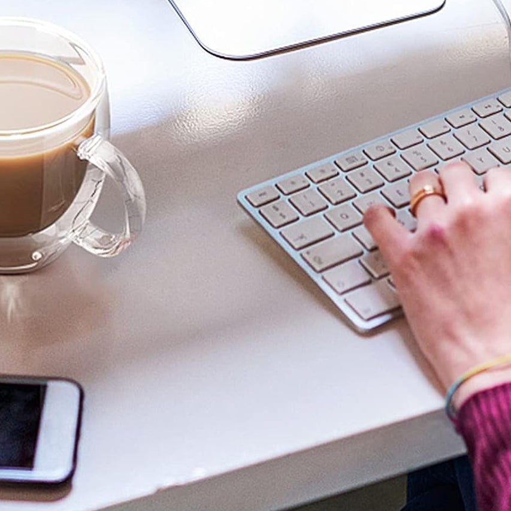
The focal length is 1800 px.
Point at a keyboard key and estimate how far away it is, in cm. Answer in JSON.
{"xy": [331, 252], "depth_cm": 83.9}
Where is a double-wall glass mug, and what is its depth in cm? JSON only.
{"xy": [14, 144], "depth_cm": 80.2}
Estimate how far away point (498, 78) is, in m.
0.96
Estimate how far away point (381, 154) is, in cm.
89.1
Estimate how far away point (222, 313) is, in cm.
81.8
